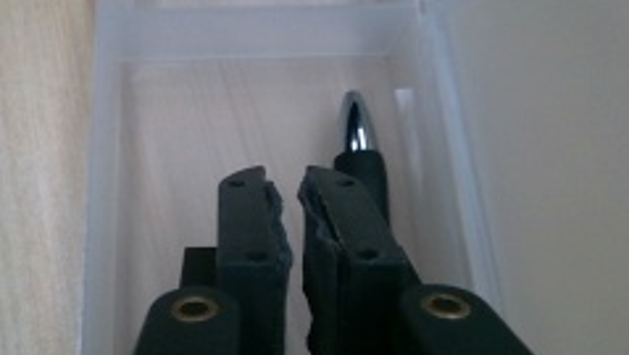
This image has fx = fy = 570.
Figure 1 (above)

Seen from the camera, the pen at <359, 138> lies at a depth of 13 centimeters.
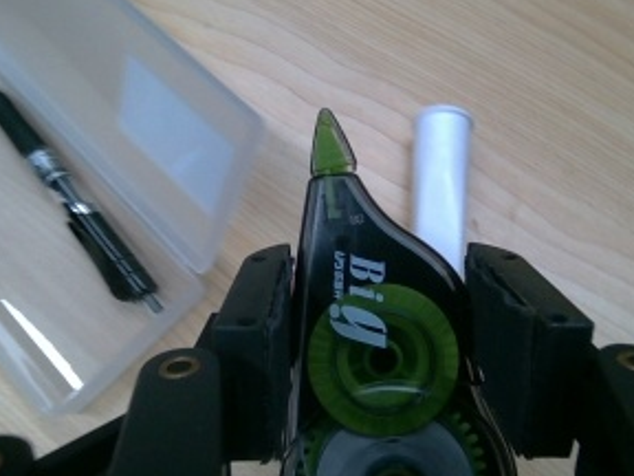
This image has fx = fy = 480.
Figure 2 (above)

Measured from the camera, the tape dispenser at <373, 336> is 9 centimeters away.
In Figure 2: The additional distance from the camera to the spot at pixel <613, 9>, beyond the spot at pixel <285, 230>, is 3 centimeters.
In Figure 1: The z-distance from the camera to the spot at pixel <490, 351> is 7 centimeters.
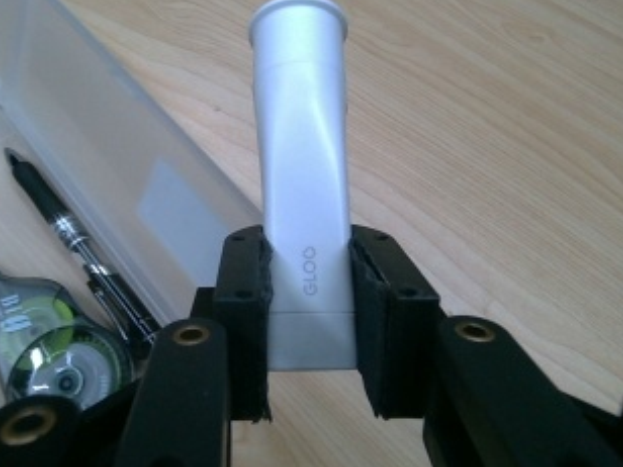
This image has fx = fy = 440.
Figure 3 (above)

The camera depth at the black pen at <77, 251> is 20 centimeters.
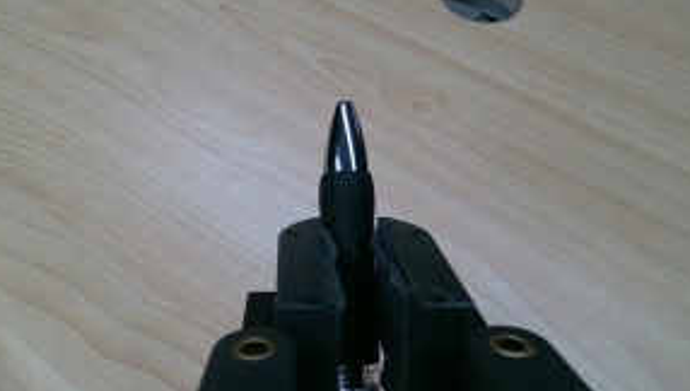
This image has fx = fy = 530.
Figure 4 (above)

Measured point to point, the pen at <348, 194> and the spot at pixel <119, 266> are 17 centimeters apart.
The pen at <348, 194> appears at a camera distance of 10 centimeters.
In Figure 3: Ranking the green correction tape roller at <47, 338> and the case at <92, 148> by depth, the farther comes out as the case.
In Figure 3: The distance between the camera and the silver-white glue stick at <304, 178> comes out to 11 centimeters.
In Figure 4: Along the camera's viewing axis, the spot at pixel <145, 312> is 21 centimeters out.
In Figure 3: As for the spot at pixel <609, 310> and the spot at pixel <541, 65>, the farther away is the spot at pixel <541, 65>.
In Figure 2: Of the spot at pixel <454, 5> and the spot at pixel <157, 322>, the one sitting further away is the spot at pixel <454, 5>.
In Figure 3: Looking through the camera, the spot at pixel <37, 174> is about 21 centimeters away.
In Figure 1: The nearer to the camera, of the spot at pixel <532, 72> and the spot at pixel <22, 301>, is the spot at pixel <22, 301>.
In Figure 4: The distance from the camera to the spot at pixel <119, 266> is 22 centimeters.
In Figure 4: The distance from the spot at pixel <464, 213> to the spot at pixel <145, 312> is 15 centimeters.
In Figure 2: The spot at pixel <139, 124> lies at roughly 23 centimeters from the camera.
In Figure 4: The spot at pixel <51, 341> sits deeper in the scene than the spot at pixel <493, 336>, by 13 centimeters.
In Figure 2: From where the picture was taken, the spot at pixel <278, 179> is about 22 centimeters away.
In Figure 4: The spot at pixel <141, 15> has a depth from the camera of 31 centimeters.
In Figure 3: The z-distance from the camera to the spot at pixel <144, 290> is 20 centimeters.
